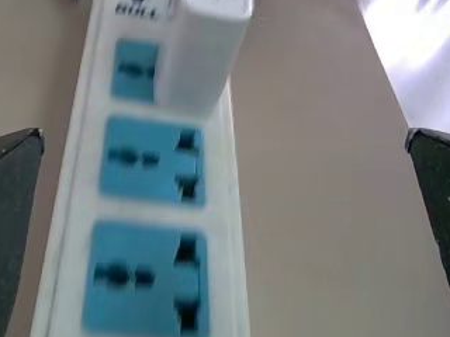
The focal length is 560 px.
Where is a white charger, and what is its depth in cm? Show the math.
Location: (210, 13)
Opposite edges: (169, 21), (242, 39)
Size in pixels = √((242 - 169)² + (39 - 21)²) = 75 px
Physical size ≈ 2.4 cm
Distance from the camera = focal length × physical size / size in pixels = 560 × 2.4 / 75 = 17.9 cm
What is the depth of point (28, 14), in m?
0.271
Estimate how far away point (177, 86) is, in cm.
19.3
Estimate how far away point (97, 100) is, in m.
0.199
